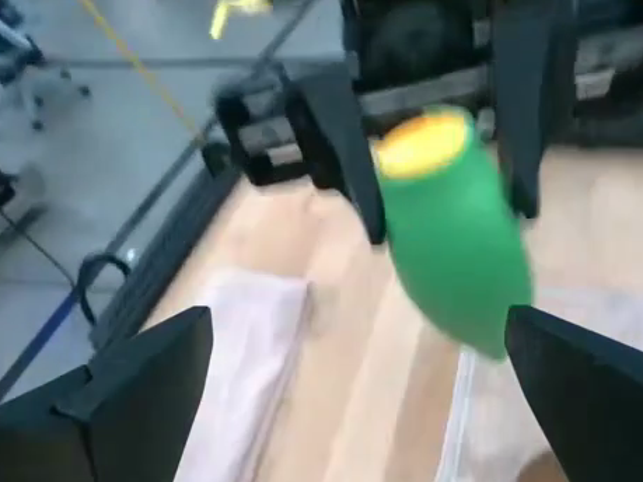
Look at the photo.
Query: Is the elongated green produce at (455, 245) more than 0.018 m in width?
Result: Yes
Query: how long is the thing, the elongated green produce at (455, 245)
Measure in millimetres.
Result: 86
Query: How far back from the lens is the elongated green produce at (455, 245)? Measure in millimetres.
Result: 132
